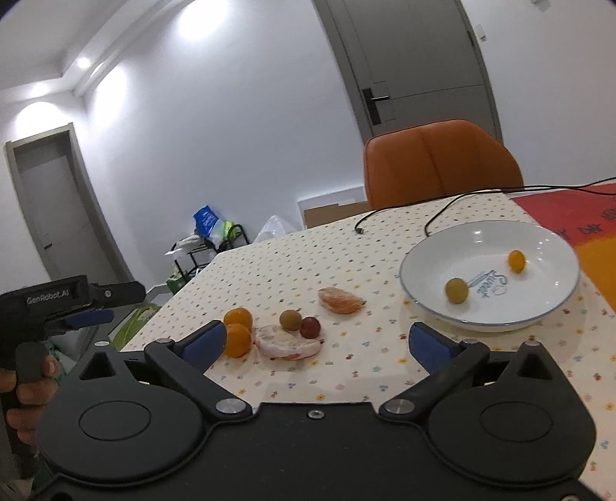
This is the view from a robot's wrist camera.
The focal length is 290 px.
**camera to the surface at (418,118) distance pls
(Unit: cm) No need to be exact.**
approximately 145 centimeters

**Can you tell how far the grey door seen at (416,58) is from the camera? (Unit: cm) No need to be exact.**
approximately 128 centimeters

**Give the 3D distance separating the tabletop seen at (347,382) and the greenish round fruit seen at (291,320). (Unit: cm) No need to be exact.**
approximately 11 centimeters

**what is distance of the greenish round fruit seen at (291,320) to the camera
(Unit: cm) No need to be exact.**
approximately 32 centimeters

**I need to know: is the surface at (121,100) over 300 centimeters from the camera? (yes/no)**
no

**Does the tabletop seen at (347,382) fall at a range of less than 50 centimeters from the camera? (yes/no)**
yes

